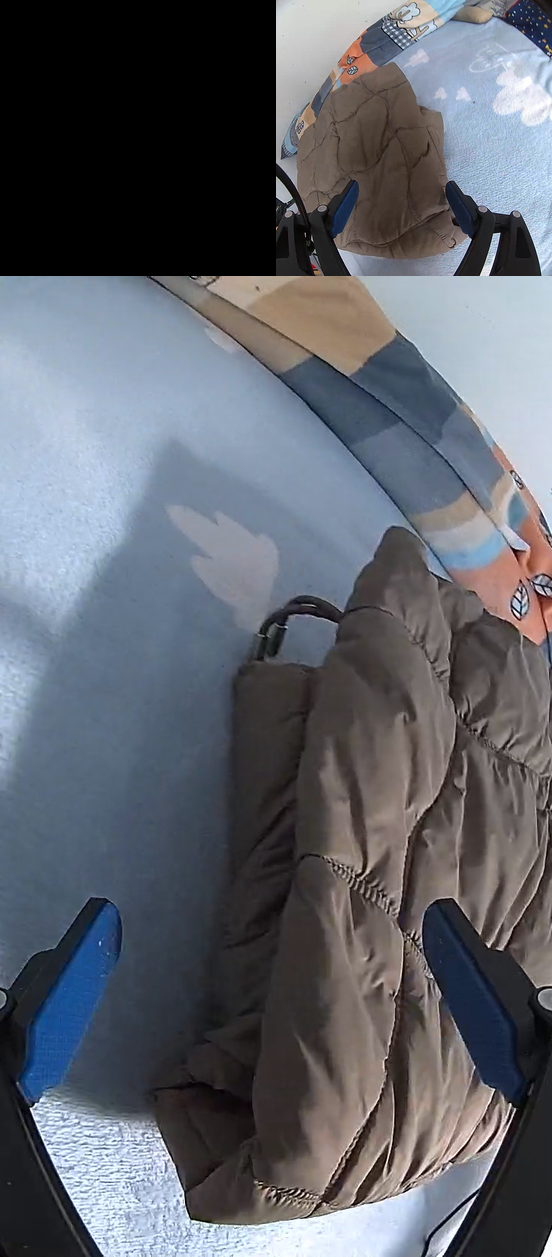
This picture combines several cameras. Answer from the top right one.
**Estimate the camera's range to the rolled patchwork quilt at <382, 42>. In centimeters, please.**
39.6

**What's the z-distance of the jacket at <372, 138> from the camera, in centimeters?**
16.9

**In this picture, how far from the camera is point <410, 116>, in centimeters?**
16.7

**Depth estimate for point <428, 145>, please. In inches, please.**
5.7

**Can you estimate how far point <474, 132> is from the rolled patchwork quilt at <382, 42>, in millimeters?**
464

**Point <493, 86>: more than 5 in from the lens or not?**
yes

